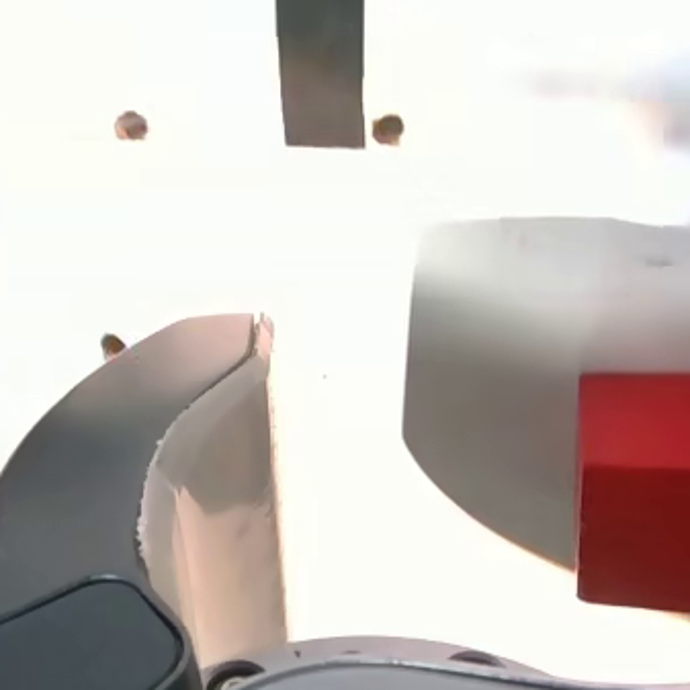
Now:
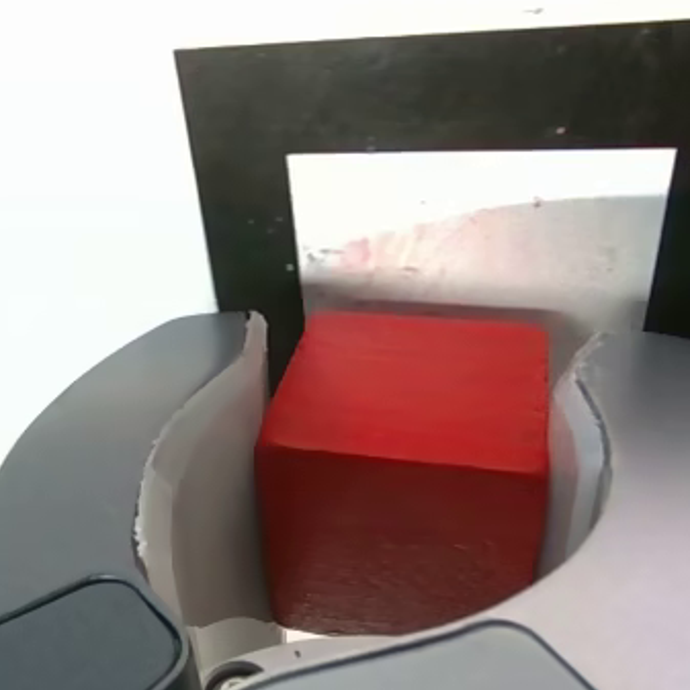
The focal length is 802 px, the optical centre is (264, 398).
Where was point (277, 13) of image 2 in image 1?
out of view
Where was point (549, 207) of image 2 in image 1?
out of view
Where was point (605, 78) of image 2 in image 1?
out of view
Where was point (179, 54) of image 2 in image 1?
out of view
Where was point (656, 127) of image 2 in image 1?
out of view
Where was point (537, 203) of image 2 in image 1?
out of view
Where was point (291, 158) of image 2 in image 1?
out of view
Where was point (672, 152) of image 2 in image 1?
out of view
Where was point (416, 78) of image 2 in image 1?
out of view
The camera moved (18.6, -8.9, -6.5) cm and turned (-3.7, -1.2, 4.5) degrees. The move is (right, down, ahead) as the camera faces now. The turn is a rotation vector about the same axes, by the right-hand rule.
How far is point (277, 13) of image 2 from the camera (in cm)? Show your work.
Match in image 1: out of view, so can't triangulate
Depth ≈ 12.5 cm
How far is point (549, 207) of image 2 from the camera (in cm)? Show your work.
Match in image 1: out of view, so can't triangulate
Depth ≈ 13.1 cm
